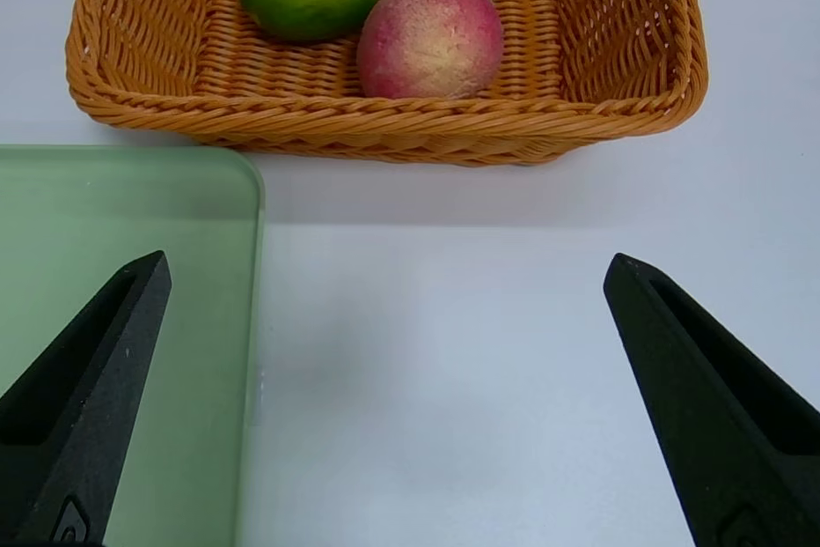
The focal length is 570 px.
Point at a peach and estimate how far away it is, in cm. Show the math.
Position in the image: (431, 41)
Edges: (361, 37), (502, 37)
Apparent size = 502 - 361 = 141 px
Real size ≈ 7.2 cm
Distance = focal length · real size / apparent size = 570 · 7.2 / 141 = 29.1 cm
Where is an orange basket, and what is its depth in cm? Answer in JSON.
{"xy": [177, 68], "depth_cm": 34.6}
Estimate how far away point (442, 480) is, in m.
0.29
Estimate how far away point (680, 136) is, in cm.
36.3
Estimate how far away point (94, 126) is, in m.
0.37
